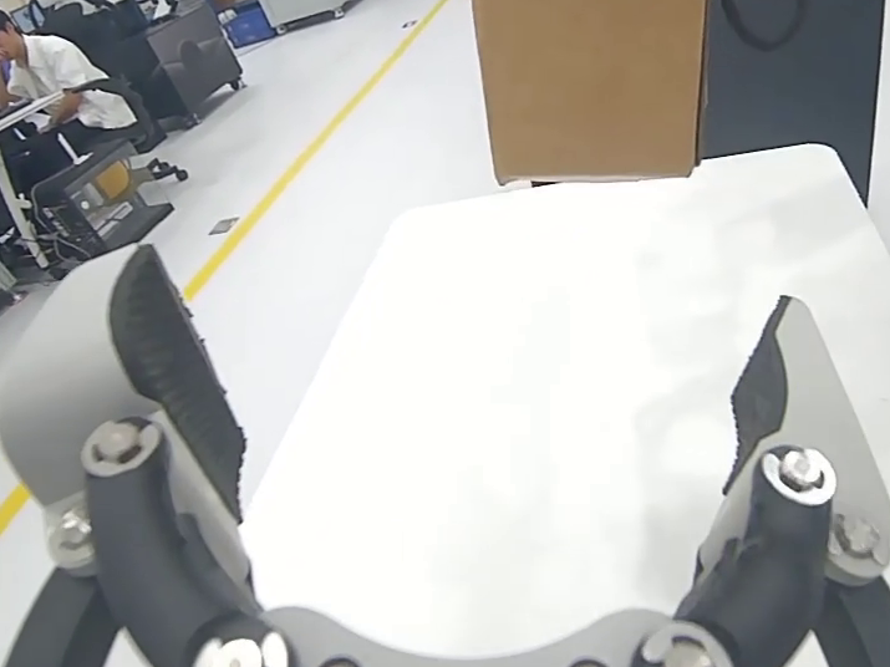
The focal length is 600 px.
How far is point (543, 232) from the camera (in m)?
0.754
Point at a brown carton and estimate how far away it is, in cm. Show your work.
Pixel: (591, 37)
Edges: (477, 43), (705, 25)
Size in the image = sqrt((705 - 477)^2 + (43 - 25)^2) = 229 px
Physical size: about 7.7 cm
Depth = focal length * physical size / size in the image = 600 * 7.7 / 229 = 20.2 cm
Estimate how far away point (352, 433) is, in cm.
58.7
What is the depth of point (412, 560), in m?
0.463
